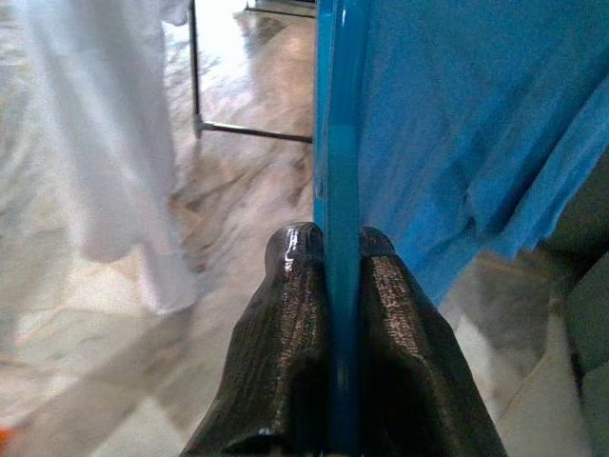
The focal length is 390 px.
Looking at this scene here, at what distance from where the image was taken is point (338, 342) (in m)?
0.068

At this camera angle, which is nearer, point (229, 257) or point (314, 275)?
point (314, 275)

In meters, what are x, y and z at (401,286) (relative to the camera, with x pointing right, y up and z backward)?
(0.017, -0.011, -0.068)

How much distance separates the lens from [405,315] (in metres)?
0.063

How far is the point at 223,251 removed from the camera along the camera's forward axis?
0.847m

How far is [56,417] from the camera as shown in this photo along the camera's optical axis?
2.119ft

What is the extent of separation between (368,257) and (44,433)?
2.574 ft

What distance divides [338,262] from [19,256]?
968 mm

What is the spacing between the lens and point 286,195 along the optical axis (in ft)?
3.091

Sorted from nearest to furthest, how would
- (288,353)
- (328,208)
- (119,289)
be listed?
1. (288,353)
2. (328,208)
3. (119,289)

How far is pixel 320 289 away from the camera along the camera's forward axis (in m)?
0.068

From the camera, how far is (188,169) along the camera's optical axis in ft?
3.187

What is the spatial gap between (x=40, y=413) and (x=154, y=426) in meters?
0.193

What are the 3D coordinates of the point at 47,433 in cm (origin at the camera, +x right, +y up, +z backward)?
(-42.1, -34.3, -63.1)

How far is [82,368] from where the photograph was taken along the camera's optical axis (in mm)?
695

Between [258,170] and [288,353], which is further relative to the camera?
[258,170]

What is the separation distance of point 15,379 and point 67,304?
0.486 feet

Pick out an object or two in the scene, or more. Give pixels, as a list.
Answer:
- thin bright-blue plastic hanger (338, 190)
